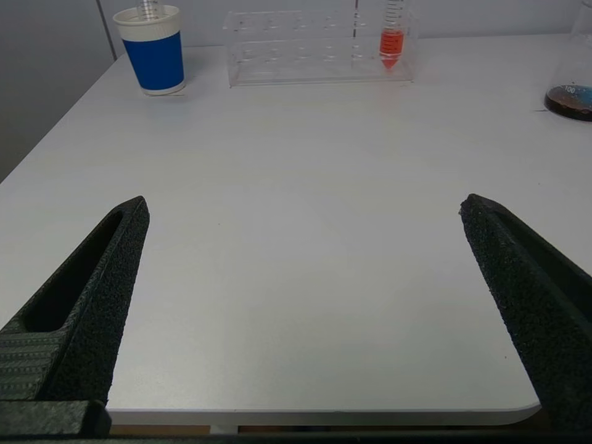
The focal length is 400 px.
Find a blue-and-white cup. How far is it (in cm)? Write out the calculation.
Position in the image: (151, 36)
Edge pixels: (128, 53), (181, 49)
Size in the image = √((181 − 128)² + (53 − 49)²) = 53 px
Real size ≈ 6.5 cm
Depth = focal length × real size / size in the image = 400 × 6.5 / 53 = 49.1 cm
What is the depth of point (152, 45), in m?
0.477
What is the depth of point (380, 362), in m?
0.229
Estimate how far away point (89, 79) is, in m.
0.745
